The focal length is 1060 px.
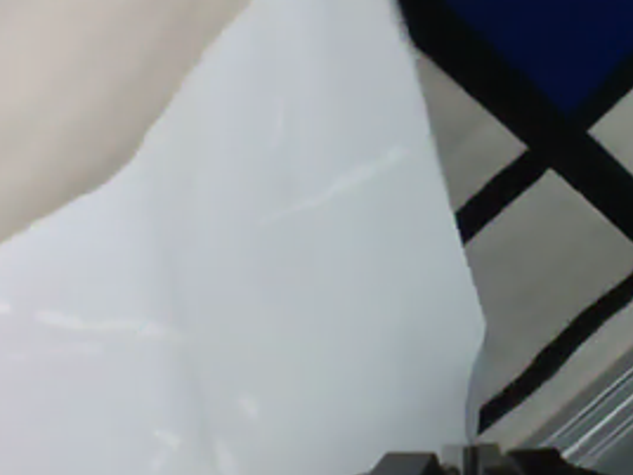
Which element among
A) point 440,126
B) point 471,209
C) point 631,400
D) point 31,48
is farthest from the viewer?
point 631,400

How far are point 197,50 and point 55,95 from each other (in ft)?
0.193

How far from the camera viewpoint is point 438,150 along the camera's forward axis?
52.0 centimetres

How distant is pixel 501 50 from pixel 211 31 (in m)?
0.135

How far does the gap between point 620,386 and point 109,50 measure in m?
0.392

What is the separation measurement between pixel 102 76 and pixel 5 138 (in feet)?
0.154

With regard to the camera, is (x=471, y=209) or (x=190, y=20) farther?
(x=471, y=209)

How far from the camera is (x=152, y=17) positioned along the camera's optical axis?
444 mm

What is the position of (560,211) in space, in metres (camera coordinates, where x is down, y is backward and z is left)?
(-0.013, -0.565, -0.131)

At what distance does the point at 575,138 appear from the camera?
53.5 cm

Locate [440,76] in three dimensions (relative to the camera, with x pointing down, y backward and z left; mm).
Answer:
(-75, -493, -57)

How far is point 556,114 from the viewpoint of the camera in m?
0.522

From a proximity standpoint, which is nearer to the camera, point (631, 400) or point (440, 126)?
point (440, 126)

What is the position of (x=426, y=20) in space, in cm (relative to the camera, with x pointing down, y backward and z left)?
(-9.7, -47.1, -4.8)

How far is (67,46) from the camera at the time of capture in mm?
445

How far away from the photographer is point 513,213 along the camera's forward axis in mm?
558

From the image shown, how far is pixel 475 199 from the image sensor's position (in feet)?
1.791

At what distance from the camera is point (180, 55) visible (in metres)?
0.458

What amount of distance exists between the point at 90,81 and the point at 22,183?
0.056 m

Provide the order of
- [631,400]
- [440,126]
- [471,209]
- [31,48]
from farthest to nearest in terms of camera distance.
1. [631,400]
2. [471,209]
3. [440,126]
4. [31,48]

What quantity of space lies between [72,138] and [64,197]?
0.101ft

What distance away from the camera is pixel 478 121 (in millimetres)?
515
